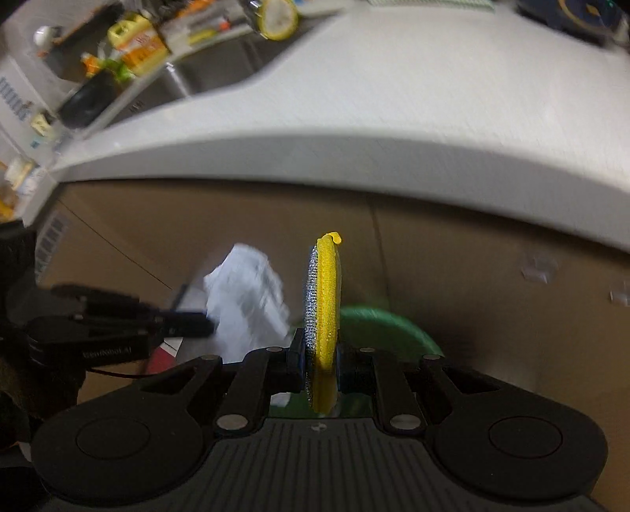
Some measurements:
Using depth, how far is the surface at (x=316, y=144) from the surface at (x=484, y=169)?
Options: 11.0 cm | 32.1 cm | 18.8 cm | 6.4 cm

11.0 cm

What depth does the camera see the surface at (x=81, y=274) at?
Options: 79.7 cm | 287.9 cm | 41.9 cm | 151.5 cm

79.7 cm

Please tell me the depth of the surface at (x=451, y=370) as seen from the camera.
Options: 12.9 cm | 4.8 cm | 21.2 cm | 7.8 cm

7.8 cm

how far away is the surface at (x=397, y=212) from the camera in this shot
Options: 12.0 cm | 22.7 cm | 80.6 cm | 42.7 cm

22.7 cm

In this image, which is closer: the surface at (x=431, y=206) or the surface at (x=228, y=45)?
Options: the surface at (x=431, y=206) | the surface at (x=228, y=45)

the surface at (x=431, y=206)

